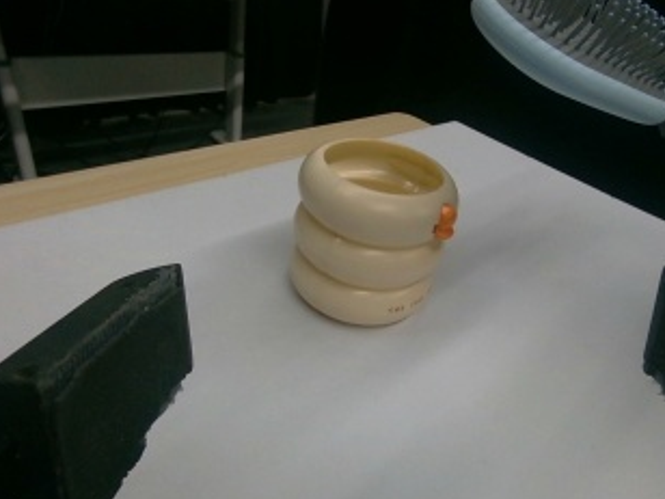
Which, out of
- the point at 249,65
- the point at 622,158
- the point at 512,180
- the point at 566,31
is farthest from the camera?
the point at 249,65

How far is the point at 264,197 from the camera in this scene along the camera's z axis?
43.4 cm

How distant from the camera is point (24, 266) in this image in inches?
12.64

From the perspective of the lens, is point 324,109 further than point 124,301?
Yes

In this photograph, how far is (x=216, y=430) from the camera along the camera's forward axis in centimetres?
24.4

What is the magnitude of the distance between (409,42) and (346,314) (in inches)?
55.14

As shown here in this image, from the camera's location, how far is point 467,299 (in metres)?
0.357

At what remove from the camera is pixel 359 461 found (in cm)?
24.0

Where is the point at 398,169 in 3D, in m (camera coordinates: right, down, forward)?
(0.047, -0.056, 0.327)

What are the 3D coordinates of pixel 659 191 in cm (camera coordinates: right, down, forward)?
(75.6, -13.5, 101.2)

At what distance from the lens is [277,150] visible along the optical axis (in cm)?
56.7

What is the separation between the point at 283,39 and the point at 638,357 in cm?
229.6

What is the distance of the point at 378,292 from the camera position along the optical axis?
0.297m

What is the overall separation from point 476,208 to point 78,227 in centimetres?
35.5

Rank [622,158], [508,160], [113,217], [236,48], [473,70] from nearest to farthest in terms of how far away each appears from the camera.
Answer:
1. [113,217]
2. [508,160]
3. [622,158]
4. [473,70]
5. [236,48]

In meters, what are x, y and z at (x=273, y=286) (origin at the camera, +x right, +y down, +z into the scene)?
(-0.041, 0.026, 0.338)

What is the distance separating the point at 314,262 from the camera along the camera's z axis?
11.81 inches

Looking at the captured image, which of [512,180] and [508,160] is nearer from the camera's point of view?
[512,180]

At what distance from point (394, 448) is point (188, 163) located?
0.373m

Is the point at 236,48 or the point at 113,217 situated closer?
the point at 113,217

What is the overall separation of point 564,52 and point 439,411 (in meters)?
0.199

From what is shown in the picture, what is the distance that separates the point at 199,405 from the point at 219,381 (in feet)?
0.059

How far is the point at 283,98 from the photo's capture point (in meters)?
2.483
